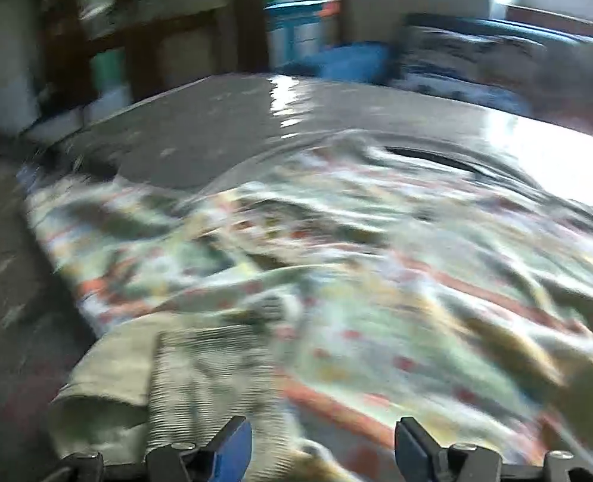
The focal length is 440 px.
Depth to the grey quilted table at column 216, row 116, please.
about 0.633 m
dist the grey quilted table at column 216, row 116 to the spot at pixel column 227, row 375?
about 0.500 m
Depth to the spot at pixel column 505, row 459, please.
about 0.154 m
